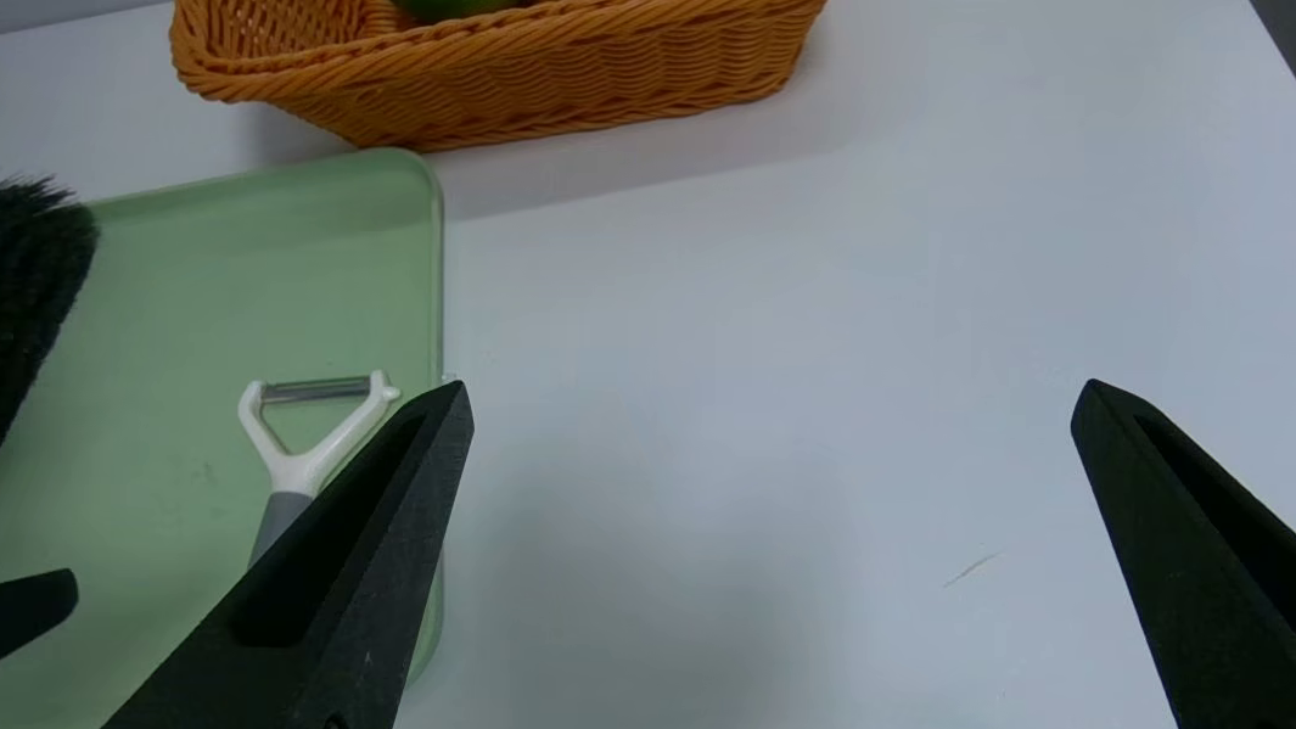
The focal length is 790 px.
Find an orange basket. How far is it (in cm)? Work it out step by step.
Pixel: (556, 66)
Edges: (178, 74), (791, 74)
Size in the image = 791 - 178 = 613 px
True size ~ 26.2 cm
Distance from the camera = focal length * true size / size in the image = 790 * 26.2 / 613 = 33.8 cm
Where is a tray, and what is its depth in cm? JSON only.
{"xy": [264, 275], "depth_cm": 37.6}
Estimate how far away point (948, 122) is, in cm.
37.2
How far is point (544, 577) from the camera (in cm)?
30.5
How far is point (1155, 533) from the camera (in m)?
0.096
